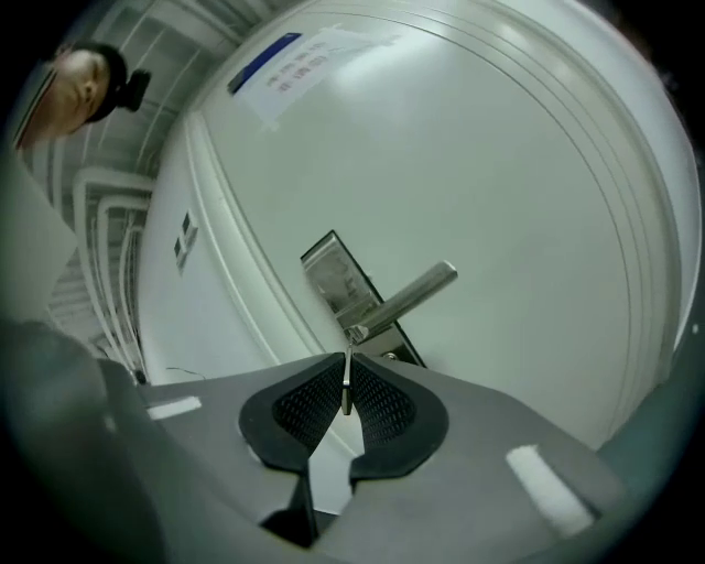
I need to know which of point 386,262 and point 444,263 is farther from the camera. point 386,262
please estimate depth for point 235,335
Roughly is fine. roughly 328 mm
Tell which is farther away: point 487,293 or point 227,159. point 227,159
